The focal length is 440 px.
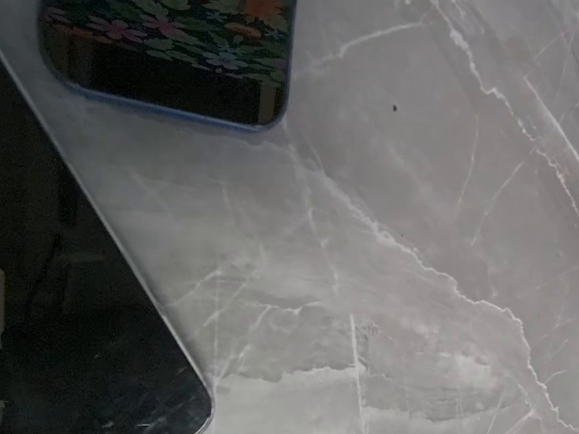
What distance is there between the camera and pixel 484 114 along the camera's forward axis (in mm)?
195

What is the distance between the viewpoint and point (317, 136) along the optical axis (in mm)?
166

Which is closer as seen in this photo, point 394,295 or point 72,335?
point 72,335

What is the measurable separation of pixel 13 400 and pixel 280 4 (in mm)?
137

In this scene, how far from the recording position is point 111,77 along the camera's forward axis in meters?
0.141

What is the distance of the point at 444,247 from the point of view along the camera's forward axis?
187 millimetres

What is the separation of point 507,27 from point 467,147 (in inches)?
2.20

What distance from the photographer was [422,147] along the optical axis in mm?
182

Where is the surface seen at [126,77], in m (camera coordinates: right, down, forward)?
(-0.044, -0.036, 0.143)

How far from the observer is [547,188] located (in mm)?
210

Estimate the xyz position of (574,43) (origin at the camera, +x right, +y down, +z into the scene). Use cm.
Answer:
(14.5, -8.2, 21.5)

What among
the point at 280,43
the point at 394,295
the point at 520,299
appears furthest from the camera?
the point at 520,299

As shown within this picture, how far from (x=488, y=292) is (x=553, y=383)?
7.5 cm

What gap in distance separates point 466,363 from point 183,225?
5.47 inches

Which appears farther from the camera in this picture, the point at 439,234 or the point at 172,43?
the point at 439,234

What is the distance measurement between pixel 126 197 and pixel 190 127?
2.8 cm

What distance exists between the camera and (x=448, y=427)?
18.9 centimetres

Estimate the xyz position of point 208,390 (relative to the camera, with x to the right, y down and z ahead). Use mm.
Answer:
(-27, 56, 151)

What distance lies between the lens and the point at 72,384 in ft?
0.446

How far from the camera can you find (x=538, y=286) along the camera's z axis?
20.8 cm

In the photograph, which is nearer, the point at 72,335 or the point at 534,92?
the point at 72,335

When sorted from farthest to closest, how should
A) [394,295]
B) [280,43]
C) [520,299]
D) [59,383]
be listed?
[520,299]
[394,295]
[280,43]
[59,383]

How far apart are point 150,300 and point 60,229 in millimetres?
30
